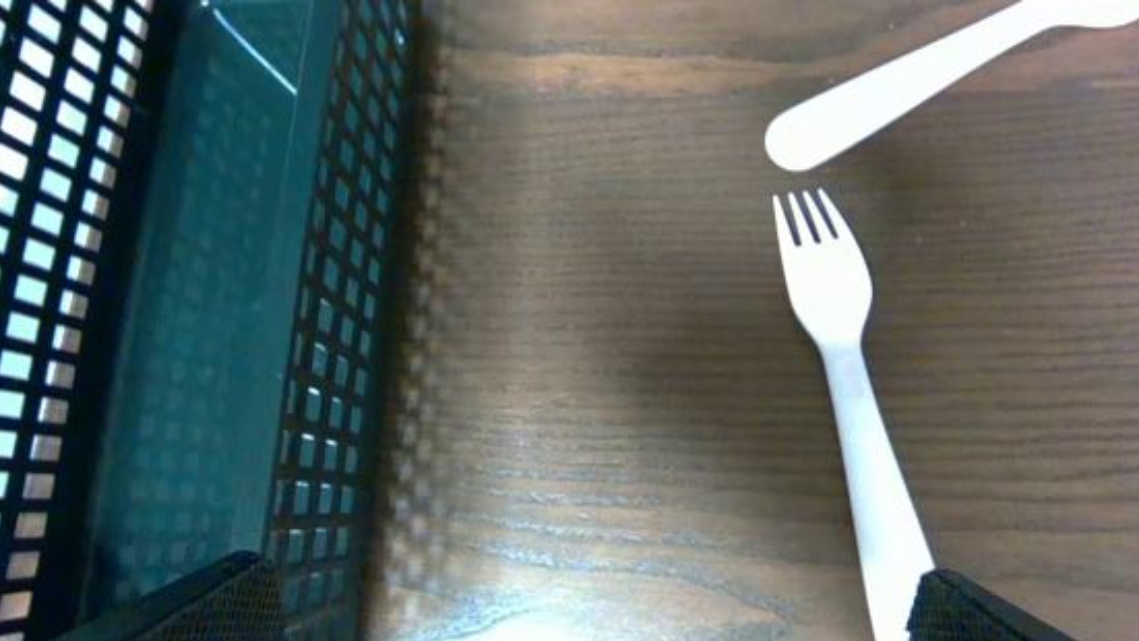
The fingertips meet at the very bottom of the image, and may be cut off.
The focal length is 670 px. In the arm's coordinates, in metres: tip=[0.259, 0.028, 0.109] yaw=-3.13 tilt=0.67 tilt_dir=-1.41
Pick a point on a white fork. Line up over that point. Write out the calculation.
White fork: at (827, 276)
Going straight down, the gripper lands at: (636, 570)
Gap right in the image ≈ 0.063 m
Gap up in the image ≈ 0.091 m
Image right, in the arm's axes = (cos(yaw), sin(yaw)) = (cos(-3.13), sin(-3.13)) = (-1.000, -0.012)
Image up, in the arm's axes = (-sin(yaw), cos(yaw)) = (0.012, -1.000)
Move = gap right * image right + gap up * image up = 0.063 * (-1.000, -0.012) + 0.091 * (0.012, -1.000) = (-0.062, -0.092) m
Goal = tip + move = (0.259, 0.028) + (-0.062, -0.092) = (0.197, -0.064) m
Distance to move = sqrt((-0.062)^2 + (-0.092)^2) = 0.111 m
Already lined up (within 0.02 m)? 0.111 >= 0.02, so no
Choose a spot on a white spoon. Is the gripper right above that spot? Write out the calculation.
White spoon: at (846, 114)
Going straight down, the gripper lands at: (636, 570)
Gap right in the image ≈ 0.076 m
Gap up in the image ≈ 0.152 m
Image right, in the arm's axes = (cos(yaw), sin(yaw)) = (cos(-3.13), sin(-3.13)) = (-1.000, -0.012)
Image up, in the arm's axes = (-sin(yaw), cos(yaw)) = (0.012, -1.000)
Move = gap right * image right + gap up * image up = 0.076 * (-1.000, -0.012) + 0.152 * (0.012, -1.000) = (-0.074, -0.153) m
Goal = tip + move = (0.259, 0.028) + (-0.074, -0.153) = (0.185, -0.125) m
Distance to move = sqrt((-0.074)^2 + (-0.153)^2) = 0.170 m
Lined up (within 0.02 m)? 0.170 >= 0.02, so no
